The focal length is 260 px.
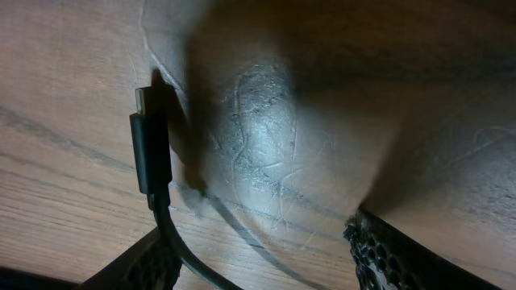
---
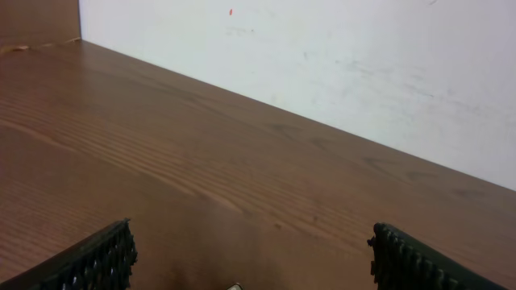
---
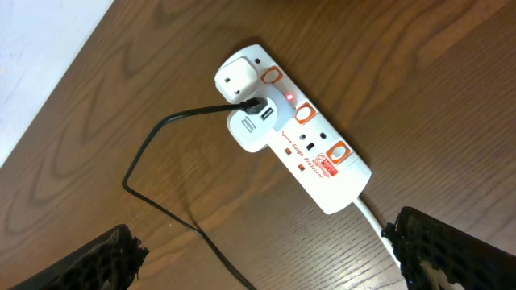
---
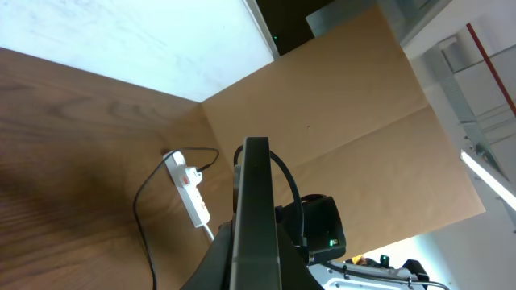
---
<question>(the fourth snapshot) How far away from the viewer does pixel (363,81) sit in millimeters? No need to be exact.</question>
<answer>937</answer>
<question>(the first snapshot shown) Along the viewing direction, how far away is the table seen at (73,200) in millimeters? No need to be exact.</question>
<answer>115</answer>
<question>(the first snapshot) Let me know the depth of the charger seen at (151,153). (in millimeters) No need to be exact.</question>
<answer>71</answer>
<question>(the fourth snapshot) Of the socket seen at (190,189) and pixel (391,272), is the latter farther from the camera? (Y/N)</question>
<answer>N</answer>
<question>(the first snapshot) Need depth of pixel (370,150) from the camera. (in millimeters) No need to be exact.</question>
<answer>78</answer>
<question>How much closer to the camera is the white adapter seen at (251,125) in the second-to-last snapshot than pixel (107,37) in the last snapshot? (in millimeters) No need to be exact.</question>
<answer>223</answer>
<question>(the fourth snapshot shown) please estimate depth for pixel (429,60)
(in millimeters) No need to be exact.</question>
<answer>2975</answer>
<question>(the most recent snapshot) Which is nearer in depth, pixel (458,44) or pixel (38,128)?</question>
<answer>pixel (38,128)</answer>
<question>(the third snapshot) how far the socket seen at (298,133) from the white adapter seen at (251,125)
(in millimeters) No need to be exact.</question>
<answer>53</answer>
